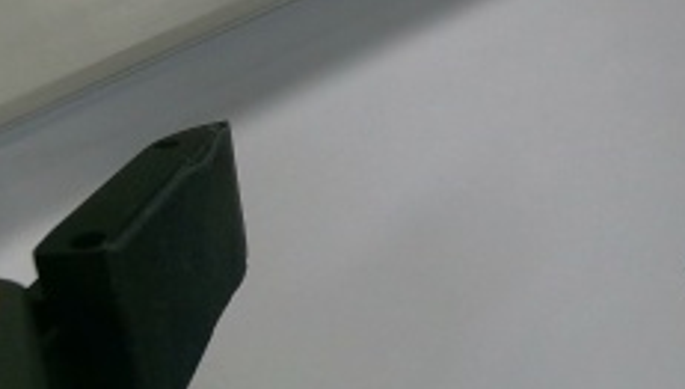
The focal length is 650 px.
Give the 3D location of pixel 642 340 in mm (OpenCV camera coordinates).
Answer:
(103, 50, 210)

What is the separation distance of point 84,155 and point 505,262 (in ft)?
0.526

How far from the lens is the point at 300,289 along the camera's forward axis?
0.731 ft

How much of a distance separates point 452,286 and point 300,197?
2.55 inches

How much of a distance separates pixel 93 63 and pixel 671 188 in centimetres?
23.2

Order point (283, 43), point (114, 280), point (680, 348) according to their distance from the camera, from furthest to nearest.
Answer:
point (283, 43), point (680, 348), point (114, 280)

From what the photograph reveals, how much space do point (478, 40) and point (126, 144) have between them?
0.504ft

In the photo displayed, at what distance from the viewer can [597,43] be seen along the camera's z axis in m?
0.283

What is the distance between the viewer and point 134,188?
0.287 ft

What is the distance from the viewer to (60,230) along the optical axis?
80 mm

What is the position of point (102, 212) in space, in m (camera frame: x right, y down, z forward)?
(-0.029, 0.002, 0.083)

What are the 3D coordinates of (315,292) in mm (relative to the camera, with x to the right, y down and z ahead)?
(-8, 33, 222)

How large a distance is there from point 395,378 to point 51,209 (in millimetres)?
134

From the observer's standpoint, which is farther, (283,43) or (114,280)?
(283,43)

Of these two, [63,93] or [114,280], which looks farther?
[63,93]

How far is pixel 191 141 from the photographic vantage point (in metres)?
0.102

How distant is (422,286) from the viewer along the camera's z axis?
222 millimetres

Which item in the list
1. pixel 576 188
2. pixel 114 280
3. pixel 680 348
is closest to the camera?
pixel 114 280

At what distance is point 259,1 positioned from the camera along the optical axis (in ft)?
0.939

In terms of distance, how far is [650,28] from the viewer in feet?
0.946

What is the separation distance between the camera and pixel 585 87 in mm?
269

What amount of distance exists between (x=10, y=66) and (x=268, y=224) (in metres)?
0.118

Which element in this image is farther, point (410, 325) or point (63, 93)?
point (63, 93)
